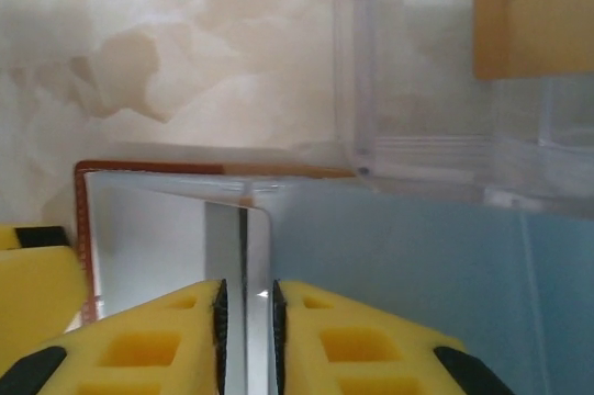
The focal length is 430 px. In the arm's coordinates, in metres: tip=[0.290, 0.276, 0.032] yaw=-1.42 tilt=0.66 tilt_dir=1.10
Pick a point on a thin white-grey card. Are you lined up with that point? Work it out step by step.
Thin white-grey card: at (227, 234)
Going straight down, the gripper lands at: (279, 280)
Gap right in the image ≈ -0.016 m
Gap up in the image ≈ 0.008 m
Image right, in the arm's axes = (cos(yaw), sin(yaw)) = (cos(-1.42), sin(-1.42)) = (0.150, -0.989)
Image up, in the arm's axes = (-sin(yaw), cos(yaw)) = (0.989, 0.150)
Move = gap right · image right + gap up · image up = -0.016 · (0.150, -0.989) + 0.008 · (0.989, 0.150) = (0.006, 0.017) m
Goal = tip + move = (0.290, 0.276) + (0.006, 0.017) = (0.296, 0.293) m
Length of the move = √(0.006² + 0.017²) = 0.018 m
Lined up (within 0.02 m)? 0.018 < 0.02, so yes
